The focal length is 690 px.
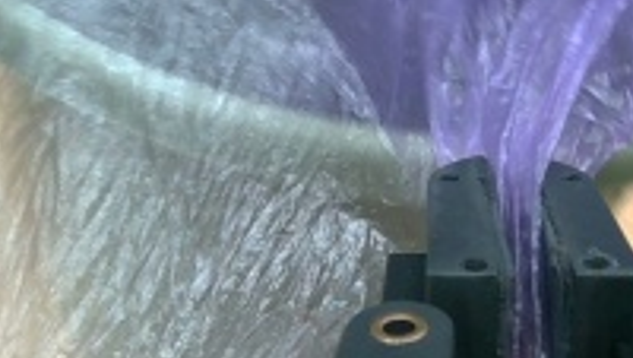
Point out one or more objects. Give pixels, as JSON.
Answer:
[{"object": "bag", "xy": [533, 258]}]

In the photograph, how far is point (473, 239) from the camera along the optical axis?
0.283ft

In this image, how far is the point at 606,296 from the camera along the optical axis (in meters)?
0.07

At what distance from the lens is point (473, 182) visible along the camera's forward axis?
4.35 inches

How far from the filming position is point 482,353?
78mm

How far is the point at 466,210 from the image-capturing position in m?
0.09

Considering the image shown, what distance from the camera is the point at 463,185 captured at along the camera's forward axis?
0.11 m

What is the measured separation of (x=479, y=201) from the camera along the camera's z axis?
9.9cm
